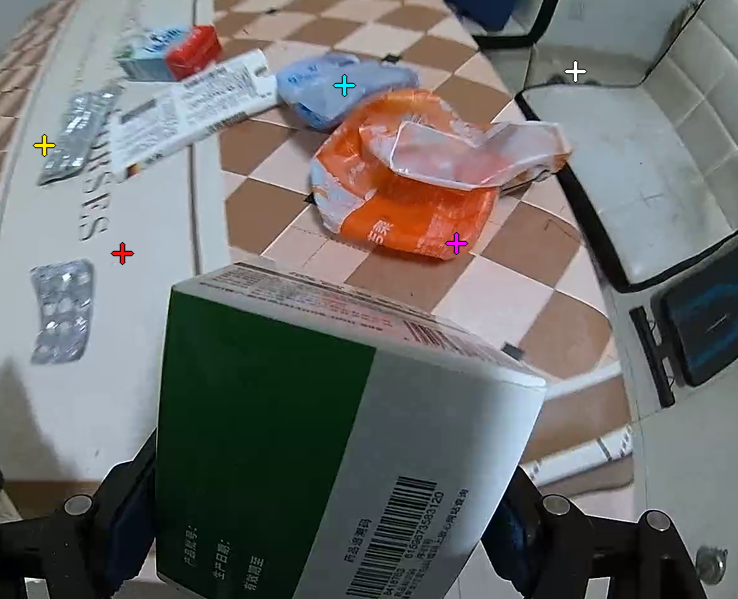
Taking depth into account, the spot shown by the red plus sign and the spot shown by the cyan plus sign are 19 centimeters apart.
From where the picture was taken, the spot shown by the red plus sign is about 24 centimeters away.
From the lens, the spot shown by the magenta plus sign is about 22 centimeters away.
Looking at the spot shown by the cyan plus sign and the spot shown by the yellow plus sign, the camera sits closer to the spot shown by the cyan plus sign.
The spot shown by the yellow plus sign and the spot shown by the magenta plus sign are 40 centimeters apart.
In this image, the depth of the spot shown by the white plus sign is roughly 126 centimeters.
